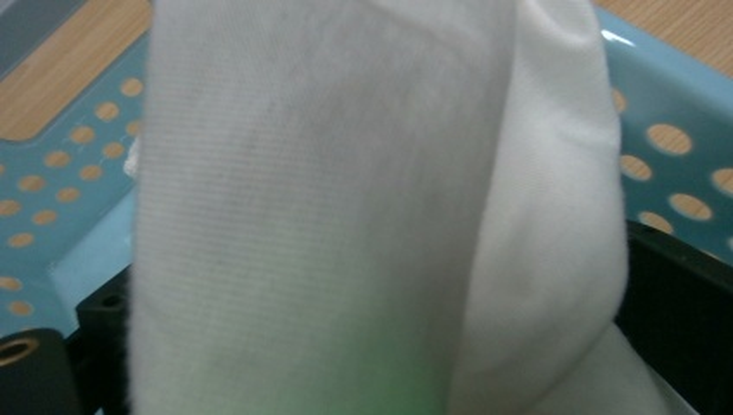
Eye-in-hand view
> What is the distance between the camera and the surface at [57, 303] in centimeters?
Approximately 18.5 centimetres
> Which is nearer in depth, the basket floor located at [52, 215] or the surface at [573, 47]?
The surface at [573, 47]
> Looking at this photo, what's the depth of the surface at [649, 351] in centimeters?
Approximately 7.4 centimetres
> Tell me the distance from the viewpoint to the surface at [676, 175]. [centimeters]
Approximately 8.6 centimetres
